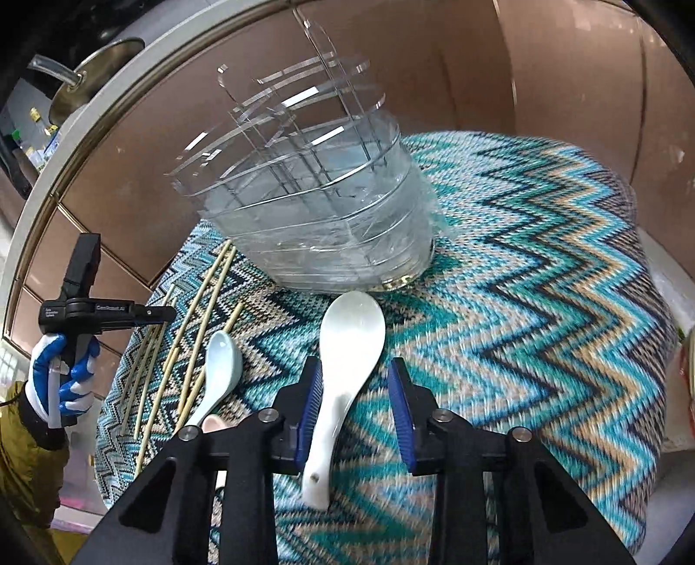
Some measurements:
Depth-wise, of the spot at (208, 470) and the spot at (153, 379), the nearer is the spot at (208, 470).
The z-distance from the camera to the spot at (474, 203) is 19.5 centimeters.
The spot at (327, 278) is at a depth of 17.3 centimeters.
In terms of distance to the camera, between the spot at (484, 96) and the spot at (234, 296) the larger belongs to the spot at (484, 96).
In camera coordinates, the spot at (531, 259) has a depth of 15.2 centimeters.
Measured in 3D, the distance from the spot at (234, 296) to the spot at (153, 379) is 15.5 centimeters.
